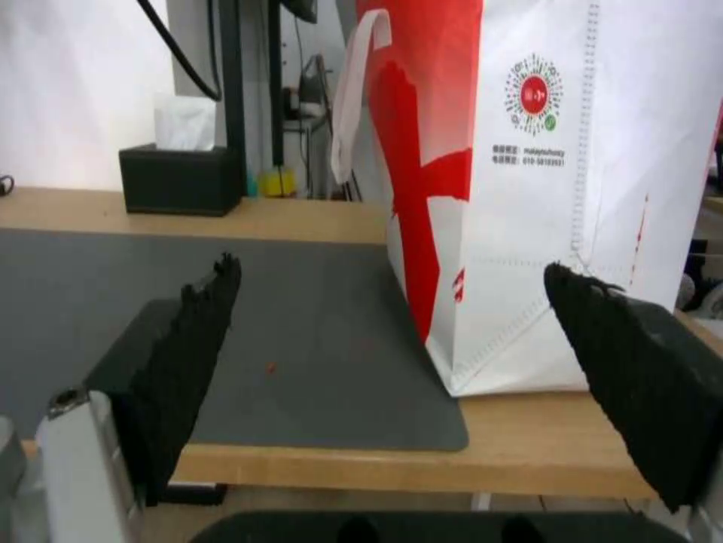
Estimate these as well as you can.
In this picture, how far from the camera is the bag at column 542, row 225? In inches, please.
11.6 in
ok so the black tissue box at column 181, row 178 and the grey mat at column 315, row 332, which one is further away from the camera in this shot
the black tissue box
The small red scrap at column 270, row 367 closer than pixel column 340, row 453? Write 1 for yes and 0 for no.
0
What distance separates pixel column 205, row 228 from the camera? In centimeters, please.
68.2 cm
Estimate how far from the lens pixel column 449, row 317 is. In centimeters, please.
31.5 cm
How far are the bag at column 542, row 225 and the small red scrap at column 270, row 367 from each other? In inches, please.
10.4 in
